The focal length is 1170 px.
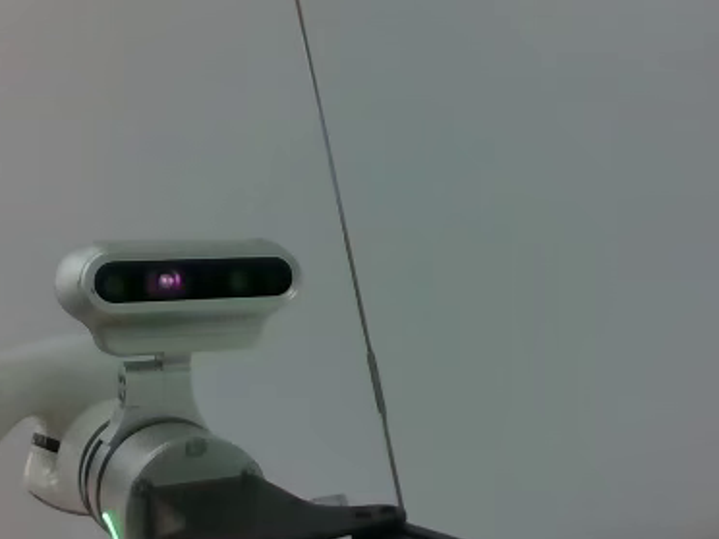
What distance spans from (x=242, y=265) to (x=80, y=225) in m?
0.346

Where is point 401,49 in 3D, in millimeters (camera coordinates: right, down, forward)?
(29, -153, 828)

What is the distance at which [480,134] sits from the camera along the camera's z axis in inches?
32.88

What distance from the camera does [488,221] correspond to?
83.7 centimetres

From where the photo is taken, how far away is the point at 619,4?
0.844 metres

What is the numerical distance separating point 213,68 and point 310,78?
6.6 cm

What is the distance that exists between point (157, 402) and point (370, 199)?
34.4 cm

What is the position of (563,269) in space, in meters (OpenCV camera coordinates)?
(0.147, 0.000, 0.844)

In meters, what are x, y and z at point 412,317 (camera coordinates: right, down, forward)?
(0.038, 0.034, 0.832)

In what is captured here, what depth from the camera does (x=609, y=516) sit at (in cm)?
85.2

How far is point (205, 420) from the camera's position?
0.820m

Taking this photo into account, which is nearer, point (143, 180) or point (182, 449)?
point (182, 449)

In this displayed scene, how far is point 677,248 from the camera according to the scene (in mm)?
854

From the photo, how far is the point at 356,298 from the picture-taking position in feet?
2.713

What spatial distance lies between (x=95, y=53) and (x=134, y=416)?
0.371 m

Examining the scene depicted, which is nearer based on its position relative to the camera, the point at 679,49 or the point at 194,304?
the point at 194,304

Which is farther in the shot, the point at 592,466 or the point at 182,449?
the point at 592,466

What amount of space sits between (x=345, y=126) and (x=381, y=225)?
73 millimetres

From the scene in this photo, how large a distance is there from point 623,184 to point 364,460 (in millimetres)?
273

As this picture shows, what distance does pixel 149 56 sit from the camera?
2.661ft

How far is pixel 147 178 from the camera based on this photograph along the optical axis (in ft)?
2.662
